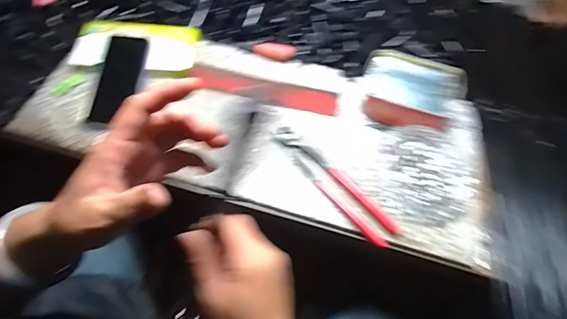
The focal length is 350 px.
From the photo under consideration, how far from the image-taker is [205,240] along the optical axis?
28.7 cm

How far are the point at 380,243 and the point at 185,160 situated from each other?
0.866 feet

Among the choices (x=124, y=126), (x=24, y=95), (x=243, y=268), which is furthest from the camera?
(x=24, y=95)

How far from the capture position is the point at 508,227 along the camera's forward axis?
465 millimetres

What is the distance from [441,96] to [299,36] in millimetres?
246

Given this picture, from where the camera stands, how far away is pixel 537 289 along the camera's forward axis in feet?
1.392

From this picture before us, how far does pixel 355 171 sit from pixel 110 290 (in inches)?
15.26

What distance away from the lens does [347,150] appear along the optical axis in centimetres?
51.0

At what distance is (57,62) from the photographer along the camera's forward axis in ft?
1.796

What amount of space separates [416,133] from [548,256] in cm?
21.1

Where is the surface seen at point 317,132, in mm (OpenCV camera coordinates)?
(49, -40, 513)

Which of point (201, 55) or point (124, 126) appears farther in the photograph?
point (201, 55)

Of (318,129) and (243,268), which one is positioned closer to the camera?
(243,268)

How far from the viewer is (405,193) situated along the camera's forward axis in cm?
46.6

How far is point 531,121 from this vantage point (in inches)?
20.71

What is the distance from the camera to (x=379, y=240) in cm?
43.2

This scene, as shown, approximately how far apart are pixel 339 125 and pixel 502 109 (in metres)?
0.248

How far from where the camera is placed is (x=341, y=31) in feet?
1.908

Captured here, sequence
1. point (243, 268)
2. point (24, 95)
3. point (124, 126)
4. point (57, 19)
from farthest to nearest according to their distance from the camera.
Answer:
point (57, 19) > point (24, 95) > point (243, 268) > point (124, 126)

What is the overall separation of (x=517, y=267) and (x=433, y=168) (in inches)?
5.74

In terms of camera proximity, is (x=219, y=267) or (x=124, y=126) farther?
(x=219, y=267)

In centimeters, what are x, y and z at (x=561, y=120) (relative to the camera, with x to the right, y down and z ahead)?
(39.5, -5.7, 52.0)

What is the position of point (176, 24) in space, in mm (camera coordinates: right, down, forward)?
(-185, -232, 579)
